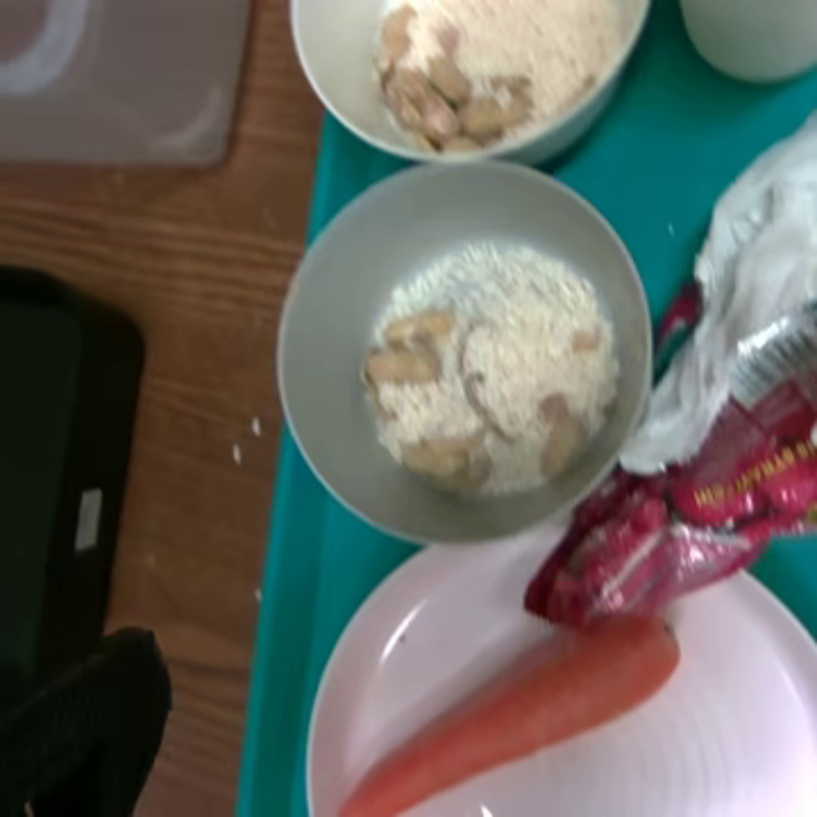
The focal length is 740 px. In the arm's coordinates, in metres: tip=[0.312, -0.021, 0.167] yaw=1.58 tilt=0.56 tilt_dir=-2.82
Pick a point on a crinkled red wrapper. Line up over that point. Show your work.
Crinkled red wrapper: pixel (670, 529)
Spot straight below the gripper: (589, 563)
Error right in the picture ≈ 0.022 m
Error up in the picture ≈ 0.009 m
Picture right, in the arm's axes = (cos(yaw), sin(yaw)) = (cos(1.58), sin(1.58)) = (-0.009, 1.000)
Picture up, in the arm's axes = (-sin(yaw), cos(yaw)) = (-1.000, -0.009)
Move = error right × picture right + error up × picture up = 0.022 × (-0.009, 1.000) + 0.009 × (-1.000, -0.009) = (-0.009, 0.022) m
New position = tip + move = (0.312, -0.021) + (-0.009, 0.022) = (0.303, 0.001) m
Length of the move = √((-0.009)² + 0.022²) = 0.024 m
Lined up before the move (within 0.02 m)? 0.024 ≥ 0.02, so no
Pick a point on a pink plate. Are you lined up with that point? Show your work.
Pink plate: pixel (740, 745)
Spot straight below the gripper: (589, 563)
Error right in the picture ≈ 0.046 m
Error up in the picture ≈ -0.066 m
Picture right, in the arm's axes = (cos(yaw), sin(yaw)) = (cos(1.58), sin(1.58)) = (-0.009, 1.000)
Picture up, in the arm's axes = (-sin(yaw), cos(yaw)) = (-1.000, -0.009)
Move = error right × picture right + error up × picture up = 0.046 × (-0.009, 1.000) + (-0.066) × (-1.000, -0.009) = (0.066, 0.047) m
New position = tip + move = (0.312, -0.021) + (0.066, 0.047) = (0.378, 0.026) m
Length of the move = √(0.066² + 0.047²) = 0.081 m
Lined up (within 0.02 m)? 0.081 ≥ 0.02, so no
